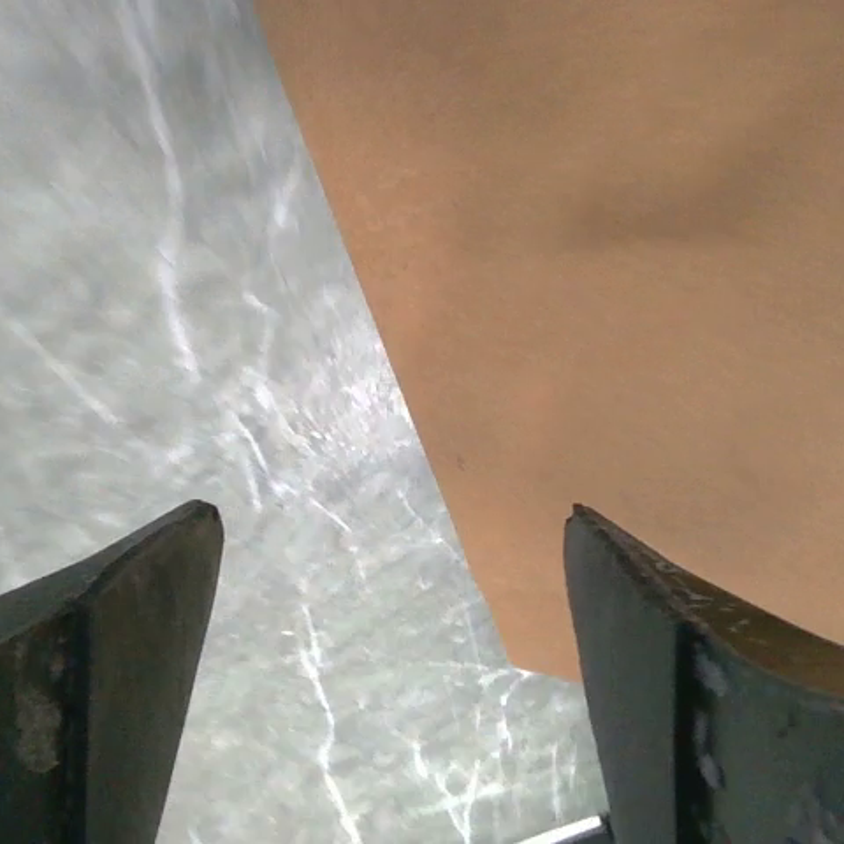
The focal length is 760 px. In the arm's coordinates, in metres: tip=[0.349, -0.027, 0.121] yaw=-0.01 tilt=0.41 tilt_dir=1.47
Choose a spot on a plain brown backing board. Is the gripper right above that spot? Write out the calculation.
Plain brown backing board: pixel (755, 232)
Spot straight below the gripper: (390, 331)
Gap right in the image: about 0.082 m
Gap up in the image: about 0.046 m
Image right, in the arm's axes = (cos(yaw), sin(yaw)) = (cos(-0.01), sin(-0.01)) = (1.000, -0.010)
Image up, in the arm's axes = (-sin(yaw), cos(yaw)) = (0.010, 1.000)
Move = gap right * image right + gap up * image up = 0.082 * (1.000, -0.010) + 0.046 * (0.010, 1.000) = (0.082, 0.045) m
New position = tip + move = (0.349, -0.027) + (0.082, 0.045) = (0.431, 0.018) m
Length of the move = sqrt(0.082^2 + 0.045^2) = 0.094 m
Lined up (within 0.02 m)? 0.094 >= 0.02, so no
